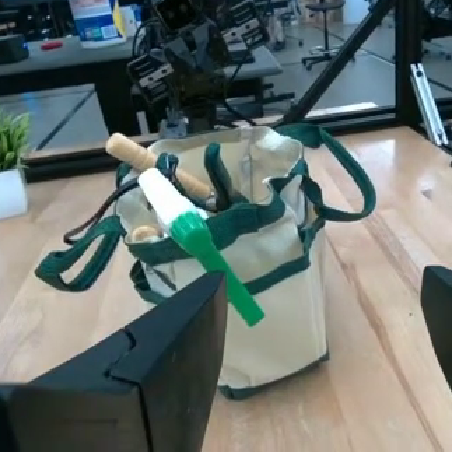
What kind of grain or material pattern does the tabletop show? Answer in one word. Wood
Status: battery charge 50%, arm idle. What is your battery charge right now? 50%
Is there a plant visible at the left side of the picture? Yes, a green one.
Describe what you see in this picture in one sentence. A cream canvas tote with dark green trim stands on a table holding a rolling pin and a green-and-white brush-like utensil, with black gripper fingers in the foreground and a robot arm behind.
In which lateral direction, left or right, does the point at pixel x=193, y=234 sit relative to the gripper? Left.
